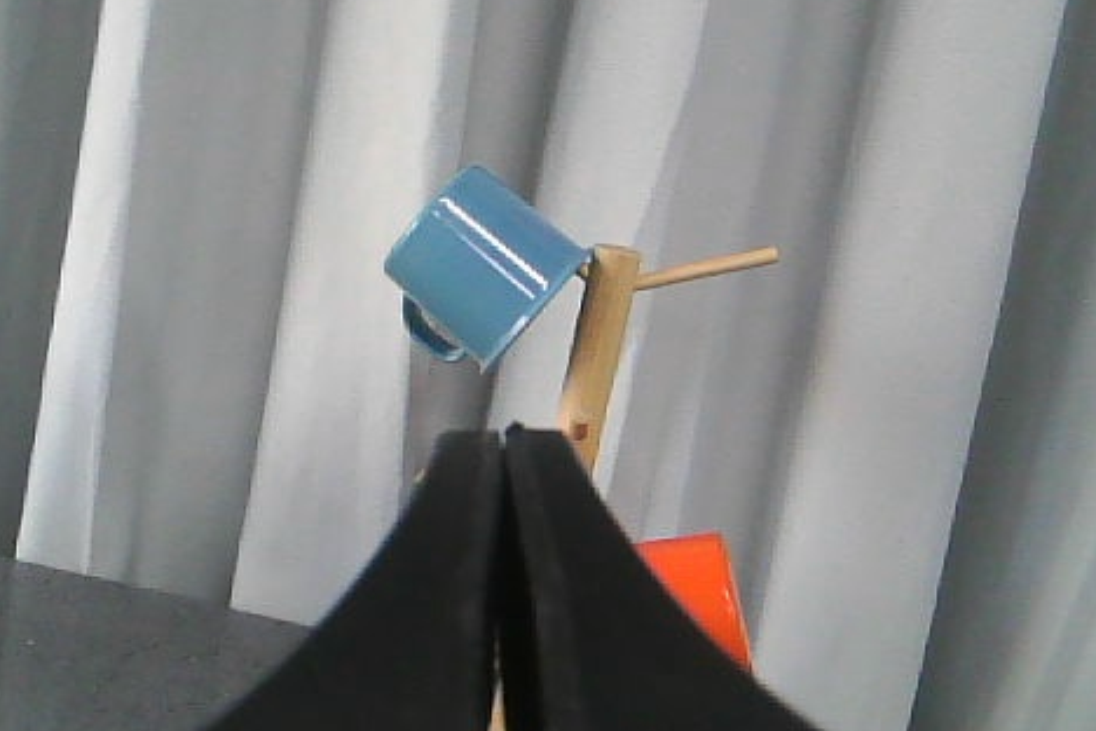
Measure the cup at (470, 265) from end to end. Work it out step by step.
Physical span ~ 6.7 cm
Endpoints: (418, 217), (530, 320)
Span in pixels = sqrt((530 - 418)**2 + (320 - 217)**2) = 152 px
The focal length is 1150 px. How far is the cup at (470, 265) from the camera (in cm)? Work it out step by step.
Depth = focal length * physical span / span in pixels = 1150 * 6.7 / 152 = 50.7 cm
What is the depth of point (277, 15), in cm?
66.5
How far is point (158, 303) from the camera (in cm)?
68.3
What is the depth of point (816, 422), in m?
0.653
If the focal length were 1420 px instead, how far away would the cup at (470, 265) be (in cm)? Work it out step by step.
Depth = focal length * physical span / span in pixels = 1420 * 6.7 / 152 = 62.6 cm
